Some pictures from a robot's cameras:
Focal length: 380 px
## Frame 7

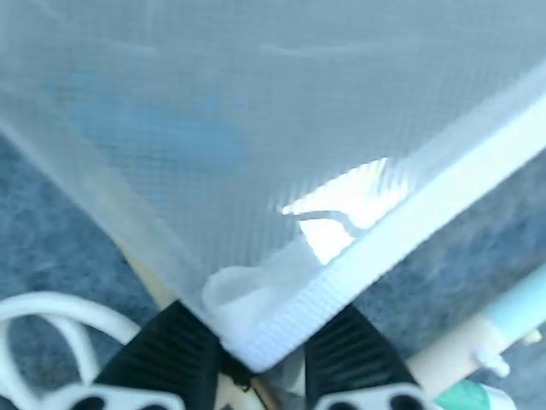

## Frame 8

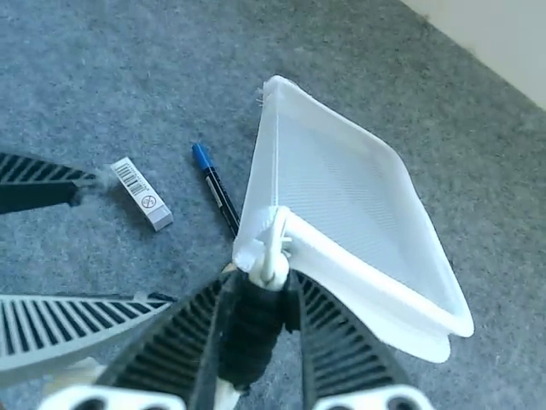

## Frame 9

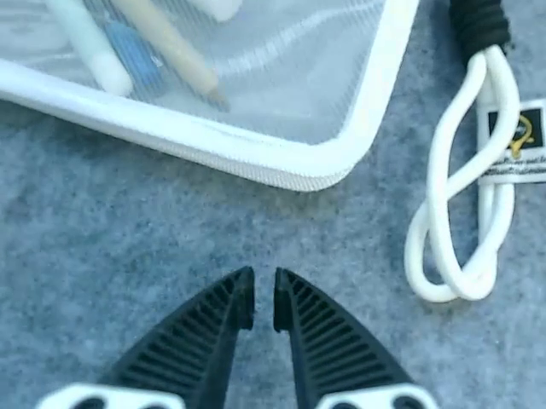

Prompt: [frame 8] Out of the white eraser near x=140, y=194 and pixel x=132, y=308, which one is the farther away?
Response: white eraser near x=140, y=194

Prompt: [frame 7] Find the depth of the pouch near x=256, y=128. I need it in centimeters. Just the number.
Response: 10.4

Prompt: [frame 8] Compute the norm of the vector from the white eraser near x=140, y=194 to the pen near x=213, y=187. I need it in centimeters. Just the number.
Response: 5.5

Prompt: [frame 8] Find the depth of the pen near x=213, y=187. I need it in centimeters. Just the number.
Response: 30.5

